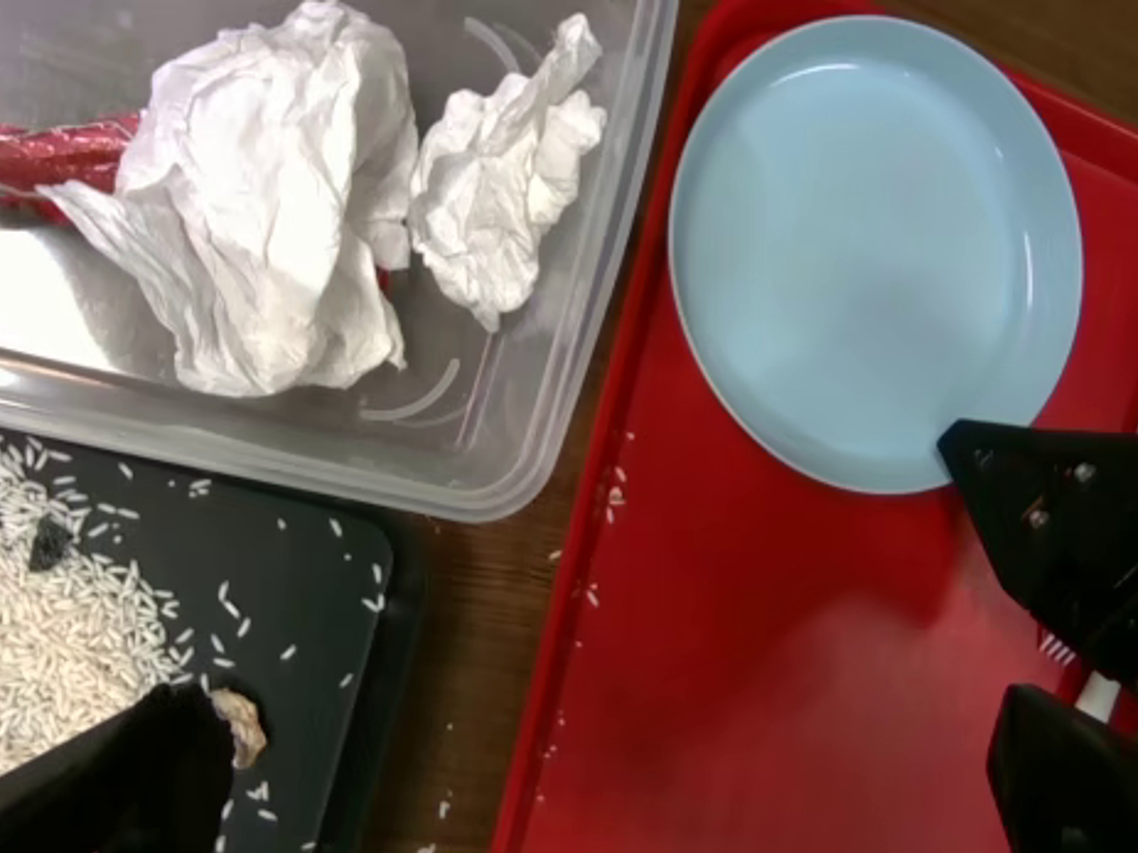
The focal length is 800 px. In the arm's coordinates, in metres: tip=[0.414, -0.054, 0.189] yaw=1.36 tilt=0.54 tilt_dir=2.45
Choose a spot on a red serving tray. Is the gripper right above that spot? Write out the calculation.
Red serving tray: at (787, 655)
Spot straight below the gripper: (459, 546)
Error right in the picture ≈ 0.131 m
Error up in the picture ≈ -0.047 m
Picture right, in the arm's axes = (cos(yaw), sin(yaw)) = (cos(1.36), sin(1.36)) = (0.209, 0.978)
Picture up, in the arm's axes = (-sin(yaw), cos(yaw)) = (-0.978, 0.209)
Move = error right * picture right + error up * picture up = 0.131 * (0.209, 0.978) + (-0.047) * (-0.978, 0.209) = (0.073, 0.118) m
Goal = tip + move = (0.414, -0.054) + (0.073, 0.118) = (0.487, 0.064) m
Distance to move = sqrt(0.073^2 + 0.118^2) = 0.139 m
Lined up (within 0.02 m)? 0.139 >= 0.02, so no
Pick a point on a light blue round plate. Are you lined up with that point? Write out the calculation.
Light blue round plate: at (881, 271)
Spot straight below the gripper: (459, 546)
Error right in the picture ≈ 0.169 m
Error up in the picture ≈ 0.109 m
Picture right, in the arm's axes = (cos(yaw), sin(yaw)) = (cos(1.36), sin(1.36)) = (0.209, 0.978)
Picture up, in the arm's axes = (-sin(yaw), cos(yaw)) = (-0.978, 0.209)
Move = error right * picture right + error up * picture up = 0.169 * (0.209, 0.978) + 0.109 * (-0.978, 0.209) = (-0.071, 0.188) m
Goal = tip + move = (0.414, -0.054) + (-0.071, 0.188) = (0.343, 0.134) m
Distance to move = sqrt((-0.071)^2 + 0.188^2) = 0.201 m
Lined up (within 0.02 m)? 0.201 >= 0.02, so no
